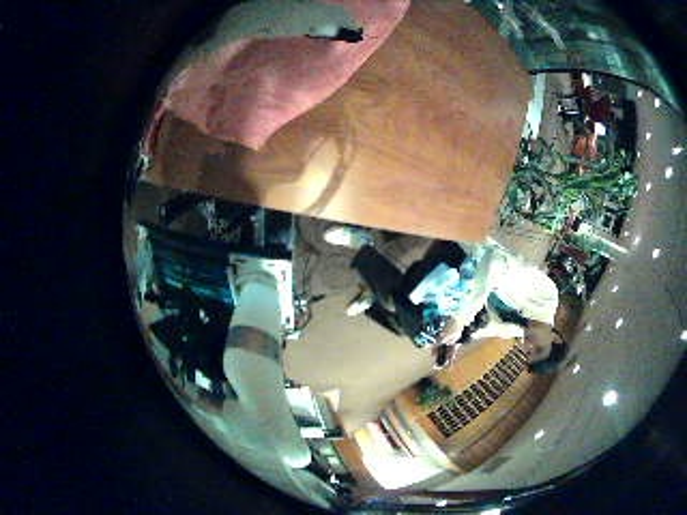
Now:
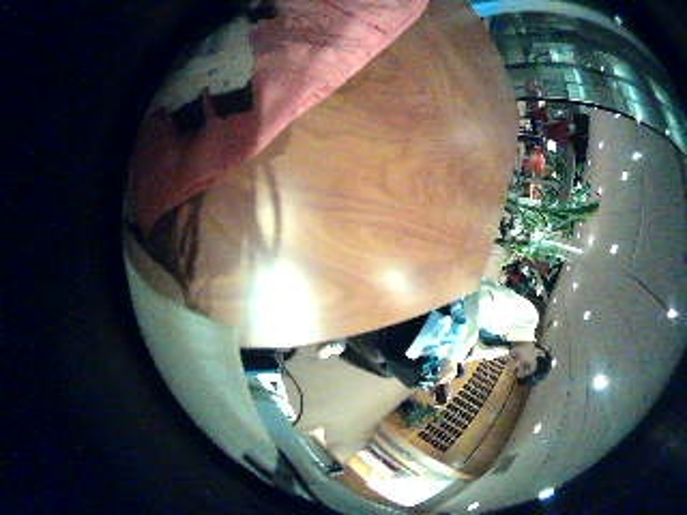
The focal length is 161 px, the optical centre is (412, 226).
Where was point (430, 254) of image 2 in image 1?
[406, 175]
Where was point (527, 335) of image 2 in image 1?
[544, 316]
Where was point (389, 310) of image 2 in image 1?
[370, 210]
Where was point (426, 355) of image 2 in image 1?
[427, 301]
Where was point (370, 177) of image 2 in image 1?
[352, 115]
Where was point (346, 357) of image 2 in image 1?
[370, 314]
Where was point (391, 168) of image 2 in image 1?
[366, 111]
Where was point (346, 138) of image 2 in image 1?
[338, 97]
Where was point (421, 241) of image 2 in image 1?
[396, 161]
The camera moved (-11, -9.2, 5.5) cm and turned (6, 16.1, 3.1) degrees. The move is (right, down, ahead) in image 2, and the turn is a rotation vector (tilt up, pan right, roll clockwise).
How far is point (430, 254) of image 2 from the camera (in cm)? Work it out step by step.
In image 1: (406, 175)
Lens distortion: small
With the camera's turn undone = (406, 175) rotated by (-6, -16.1, -3.1) degrees = (357, 193)
Shift in x = 357 - 430 = -73 px
Pixels from centre = 357 - 412 = -55 px
Depth = (focal length * move right - pixels from centre * move ahead) / shift = (161 * (-11) - (-55) * 5.5) / (-73) = (-1771 - (-302.5)) / (-73) = -1468.5 / (-73) = 20.1 cm
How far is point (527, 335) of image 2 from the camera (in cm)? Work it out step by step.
In image 1: (544, 316)
Lens distortion: too large to triangulate
Estimated depth ~ 56.4 cm
